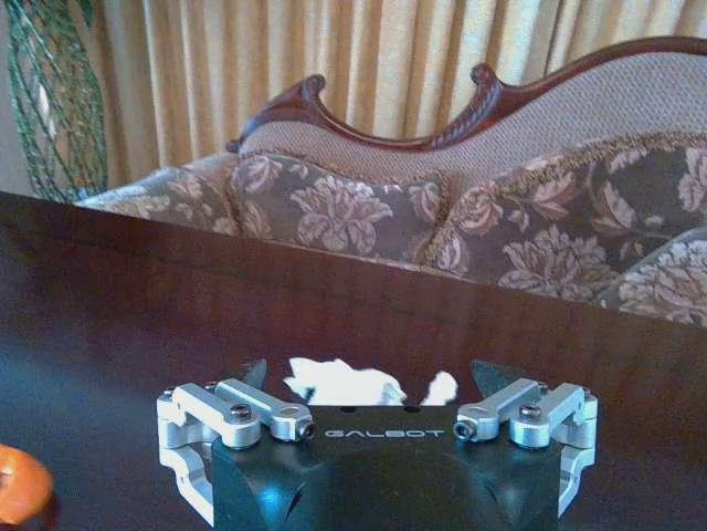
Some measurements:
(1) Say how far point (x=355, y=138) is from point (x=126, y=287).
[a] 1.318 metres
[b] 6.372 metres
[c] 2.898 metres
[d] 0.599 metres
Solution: [a] 1.318 metres
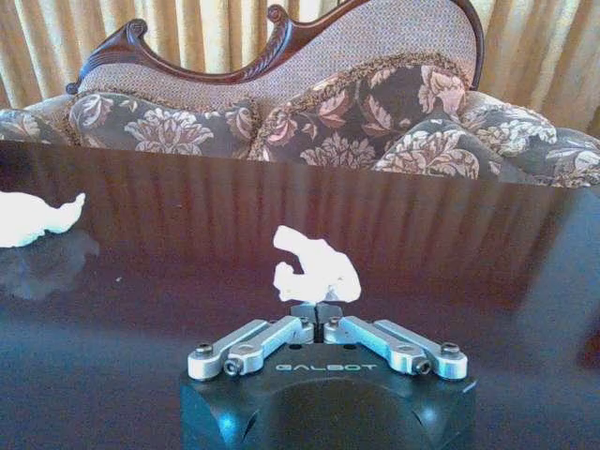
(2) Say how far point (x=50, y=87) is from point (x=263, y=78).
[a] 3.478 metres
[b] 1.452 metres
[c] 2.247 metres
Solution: [b] 1.452 metres
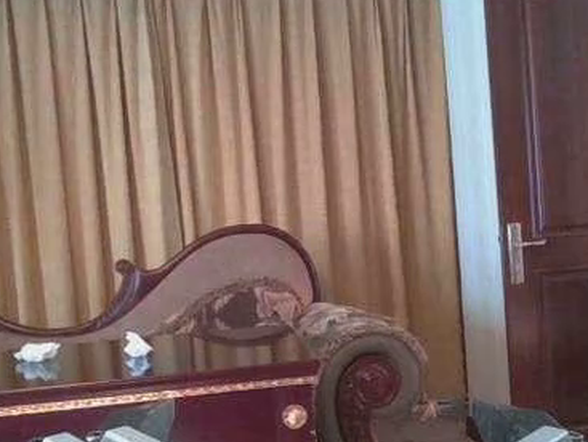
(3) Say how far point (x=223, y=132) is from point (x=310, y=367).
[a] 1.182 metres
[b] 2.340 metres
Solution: [b] 2.340 metres
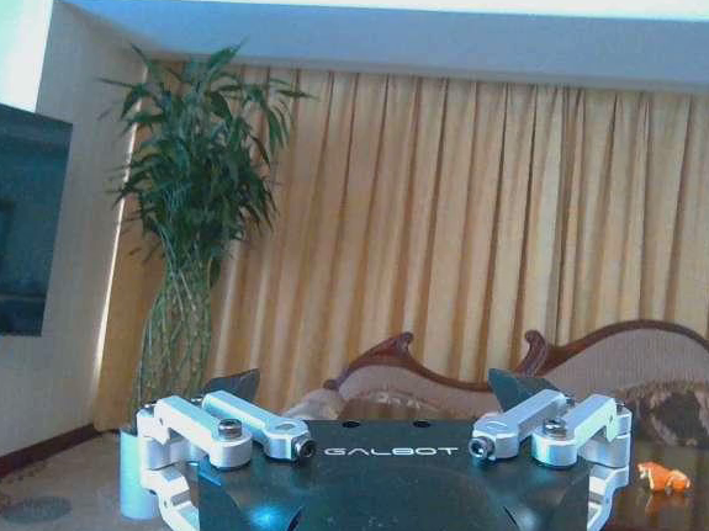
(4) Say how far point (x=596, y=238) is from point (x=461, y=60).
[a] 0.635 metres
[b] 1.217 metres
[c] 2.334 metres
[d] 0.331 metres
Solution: [b] 1.217 metres
